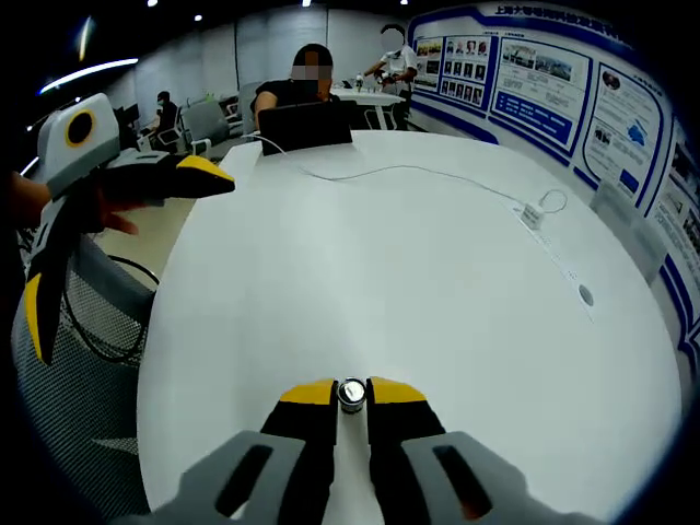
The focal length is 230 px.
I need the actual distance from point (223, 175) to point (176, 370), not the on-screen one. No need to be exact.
Estimated: 18 centimeters.
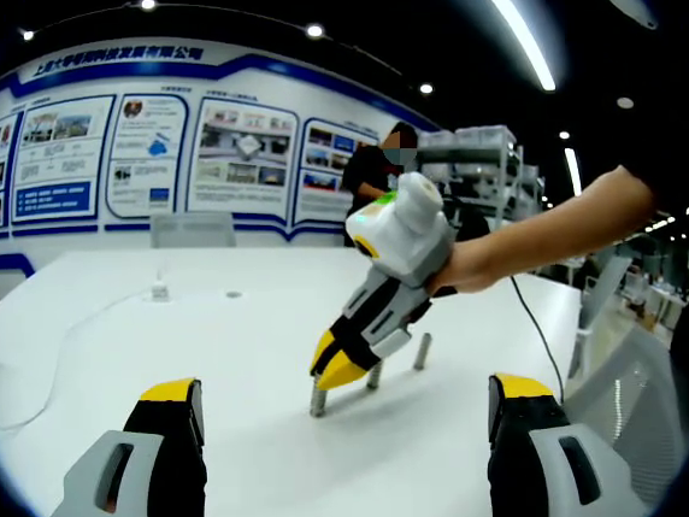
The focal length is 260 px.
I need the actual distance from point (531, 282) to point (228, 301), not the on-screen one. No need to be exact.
Estimated: 137 centimeters.
